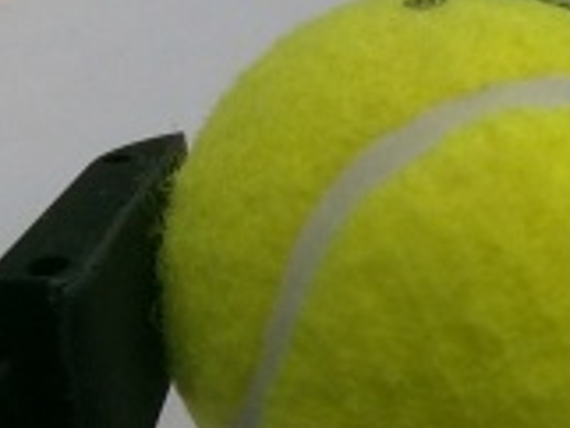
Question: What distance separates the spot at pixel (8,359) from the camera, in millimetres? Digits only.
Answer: 80

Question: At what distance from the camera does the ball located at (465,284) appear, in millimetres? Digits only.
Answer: 64

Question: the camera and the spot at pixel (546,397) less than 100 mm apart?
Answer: yes

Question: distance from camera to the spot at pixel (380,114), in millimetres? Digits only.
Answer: 70

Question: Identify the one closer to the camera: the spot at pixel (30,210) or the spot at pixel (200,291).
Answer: spot at pixel (200,291)

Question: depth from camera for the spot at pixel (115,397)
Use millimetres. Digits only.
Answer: 82

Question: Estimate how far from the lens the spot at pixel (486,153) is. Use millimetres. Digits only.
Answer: 65

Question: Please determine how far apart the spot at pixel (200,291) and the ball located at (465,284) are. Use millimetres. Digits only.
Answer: 30

